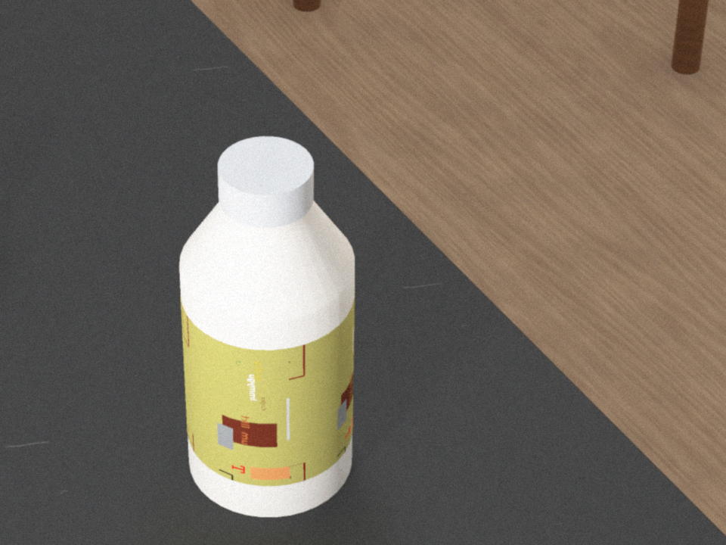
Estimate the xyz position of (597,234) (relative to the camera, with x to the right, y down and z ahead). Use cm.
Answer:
(20.6, -3.4, 202.3)

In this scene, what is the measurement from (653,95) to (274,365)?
4.890 ft

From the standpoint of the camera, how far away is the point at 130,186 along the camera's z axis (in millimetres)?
917

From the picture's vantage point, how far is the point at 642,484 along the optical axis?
79.5 cm

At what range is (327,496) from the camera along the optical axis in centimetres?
78.6

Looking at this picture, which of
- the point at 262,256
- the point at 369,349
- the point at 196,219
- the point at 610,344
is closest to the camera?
the point at 262,256

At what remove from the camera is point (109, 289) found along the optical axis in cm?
86.9

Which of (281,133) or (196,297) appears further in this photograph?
(281,133)

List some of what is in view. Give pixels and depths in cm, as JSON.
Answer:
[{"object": "bottle", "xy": [268, 337], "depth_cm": 72.8}]

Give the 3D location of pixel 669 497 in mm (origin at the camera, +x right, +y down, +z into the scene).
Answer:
(105, 77, 791)

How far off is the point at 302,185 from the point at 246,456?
0.339ft

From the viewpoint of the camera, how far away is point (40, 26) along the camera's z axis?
1.001 metres

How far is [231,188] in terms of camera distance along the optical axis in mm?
711

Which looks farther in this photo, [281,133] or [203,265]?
[281,133]

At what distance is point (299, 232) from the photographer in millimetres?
722

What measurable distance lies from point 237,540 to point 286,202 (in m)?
0.129

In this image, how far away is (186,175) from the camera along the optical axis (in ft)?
3.027

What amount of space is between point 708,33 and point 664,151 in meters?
0.202
